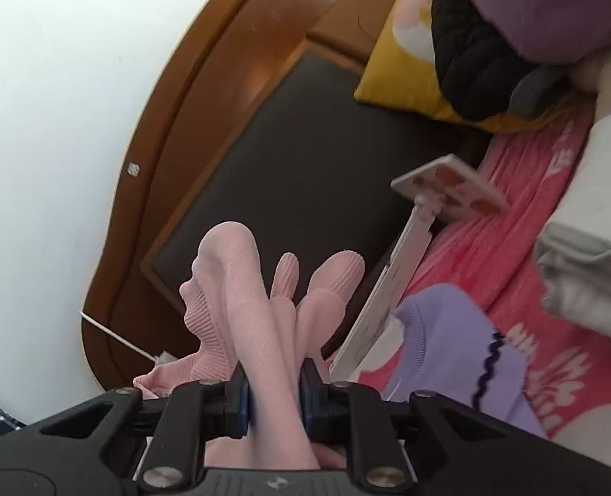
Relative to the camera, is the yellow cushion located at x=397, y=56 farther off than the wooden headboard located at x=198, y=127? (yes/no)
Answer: No.
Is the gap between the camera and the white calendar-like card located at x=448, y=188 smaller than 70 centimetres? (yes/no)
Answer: Yes.
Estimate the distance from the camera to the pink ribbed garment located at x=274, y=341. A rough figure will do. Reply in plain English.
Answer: Relative to the camera, the pink ribbed garment located at x=274, y=341 sits at a depth of 11 centimetres.
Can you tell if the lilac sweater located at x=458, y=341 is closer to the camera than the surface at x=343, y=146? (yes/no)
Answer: Yes.
